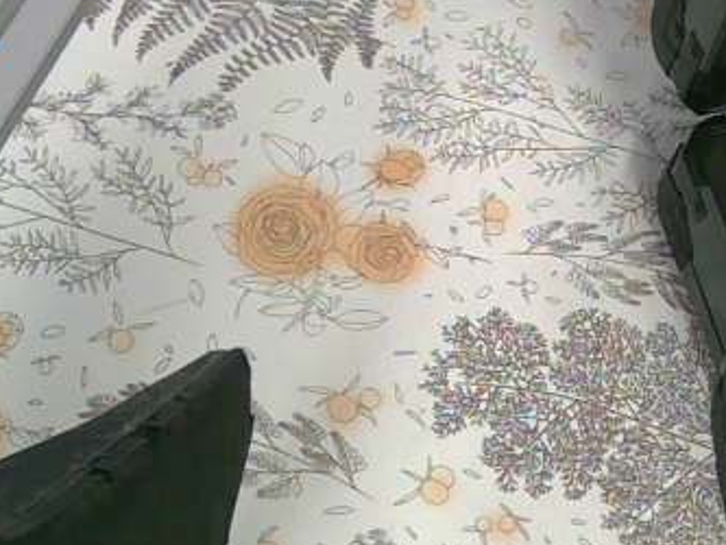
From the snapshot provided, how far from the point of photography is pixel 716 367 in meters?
0.370

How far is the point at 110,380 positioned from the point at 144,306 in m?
0.031

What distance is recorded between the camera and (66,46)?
0.418 metres

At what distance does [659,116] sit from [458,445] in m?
0.179

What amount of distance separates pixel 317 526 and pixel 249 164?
0.494 feet

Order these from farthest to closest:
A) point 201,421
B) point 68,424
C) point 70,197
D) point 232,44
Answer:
point 232,44 > point 70,197 > point 68,424 > point 201,421

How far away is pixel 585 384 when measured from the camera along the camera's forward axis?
37.7 centimetres

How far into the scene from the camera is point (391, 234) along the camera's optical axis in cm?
39.5

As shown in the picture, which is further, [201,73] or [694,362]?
[201,73]

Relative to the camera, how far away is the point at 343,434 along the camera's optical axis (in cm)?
36.8

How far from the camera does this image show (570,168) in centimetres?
40.8

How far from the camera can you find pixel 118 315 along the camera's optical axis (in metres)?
0.380

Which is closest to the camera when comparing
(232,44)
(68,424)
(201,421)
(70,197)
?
(201,421)

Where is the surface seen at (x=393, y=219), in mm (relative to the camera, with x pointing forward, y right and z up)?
(397, 14, 23)

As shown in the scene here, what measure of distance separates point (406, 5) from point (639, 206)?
0.142 m

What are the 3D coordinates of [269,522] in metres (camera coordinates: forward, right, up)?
(0.357, -0.033, -0.093)

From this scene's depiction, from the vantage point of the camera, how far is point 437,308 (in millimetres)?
385

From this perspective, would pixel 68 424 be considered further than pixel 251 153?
No

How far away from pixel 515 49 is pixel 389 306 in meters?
0.138

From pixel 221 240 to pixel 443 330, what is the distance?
0.097 metres

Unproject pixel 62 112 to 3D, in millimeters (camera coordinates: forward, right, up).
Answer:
(408, -123, 67)

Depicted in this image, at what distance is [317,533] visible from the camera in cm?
35.6

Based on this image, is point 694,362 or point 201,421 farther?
point 694,362
